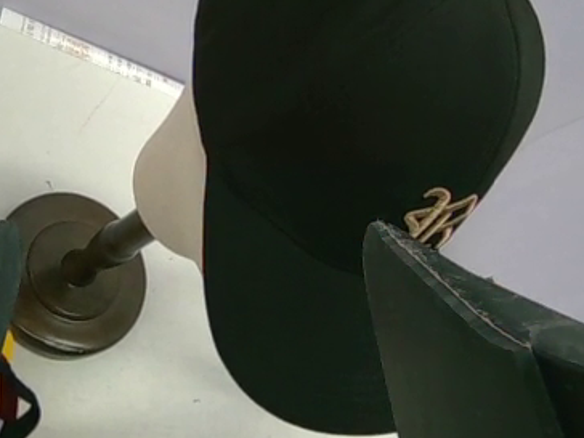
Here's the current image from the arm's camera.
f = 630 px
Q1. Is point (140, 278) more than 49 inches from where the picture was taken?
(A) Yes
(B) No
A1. B

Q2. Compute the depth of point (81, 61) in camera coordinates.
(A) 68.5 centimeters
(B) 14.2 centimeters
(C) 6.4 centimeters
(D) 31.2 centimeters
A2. A

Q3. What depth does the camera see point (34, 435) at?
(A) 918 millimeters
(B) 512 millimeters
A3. B

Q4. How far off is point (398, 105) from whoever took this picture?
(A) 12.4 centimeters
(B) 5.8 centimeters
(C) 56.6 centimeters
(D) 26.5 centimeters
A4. D

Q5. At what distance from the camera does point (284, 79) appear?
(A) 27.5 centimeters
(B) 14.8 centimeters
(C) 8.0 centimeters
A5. A

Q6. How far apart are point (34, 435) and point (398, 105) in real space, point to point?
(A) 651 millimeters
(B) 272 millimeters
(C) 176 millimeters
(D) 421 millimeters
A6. D

